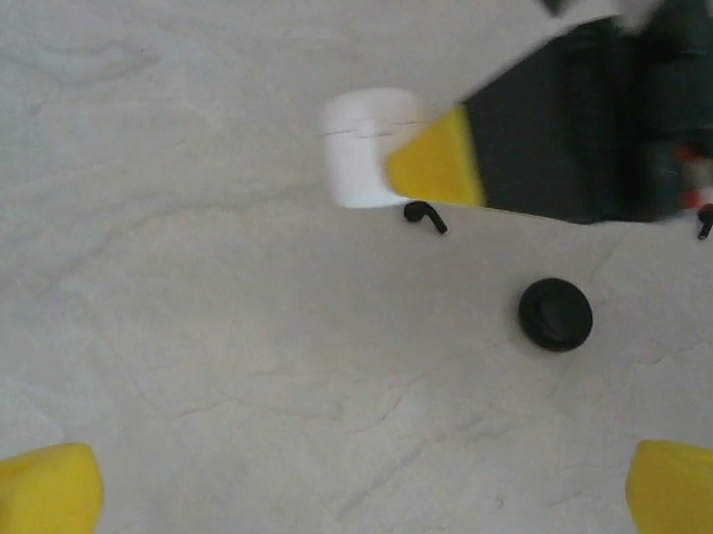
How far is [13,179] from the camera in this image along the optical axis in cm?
29.8

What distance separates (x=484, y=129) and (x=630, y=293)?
0.865 ft

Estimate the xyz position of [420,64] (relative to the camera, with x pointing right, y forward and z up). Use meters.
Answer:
(0.051, 0.410, 0.159)

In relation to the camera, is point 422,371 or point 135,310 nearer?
point 135,310

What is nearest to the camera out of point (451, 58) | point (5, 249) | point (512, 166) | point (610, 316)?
point (512, 166)

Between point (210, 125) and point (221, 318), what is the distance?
132 mm

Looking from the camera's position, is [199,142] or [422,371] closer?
[422,371]

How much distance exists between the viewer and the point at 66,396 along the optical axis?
0.264 m

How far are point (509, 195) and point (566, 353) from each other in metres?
0.209

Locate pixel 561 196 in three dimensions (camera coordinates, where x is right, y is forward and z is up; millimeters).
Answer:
(67, 169, 23)

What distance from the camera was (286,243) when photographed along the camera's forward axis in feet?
1.066

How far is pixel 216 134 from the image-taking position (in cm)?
34.2

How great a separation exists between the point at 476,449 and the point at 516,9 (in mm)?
380

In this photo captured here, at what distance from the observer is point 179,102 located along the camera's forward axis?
0.344m

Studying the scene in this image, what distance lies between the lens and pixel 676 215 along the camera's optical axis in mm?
149

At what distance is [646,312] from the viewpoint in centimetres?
37.3

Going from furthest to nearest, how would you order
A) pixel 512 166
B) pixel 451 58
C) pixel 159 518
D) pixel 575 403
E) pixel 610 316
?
1. pixel 451 58
2. pixel 610 316
3. pixel 575 403
4. pixel 159 518
5. pixel 512 166

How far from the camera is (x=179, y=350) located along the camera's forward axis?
286 millimetres

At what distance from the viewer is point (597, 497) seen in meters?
0.311

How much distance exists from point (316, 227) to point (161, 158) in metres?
0.106

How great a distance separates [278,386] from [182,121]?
7.19 inches

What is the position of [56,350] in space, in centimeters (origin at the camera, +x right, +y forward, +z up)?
(-15.7, 27.0, -4.4)
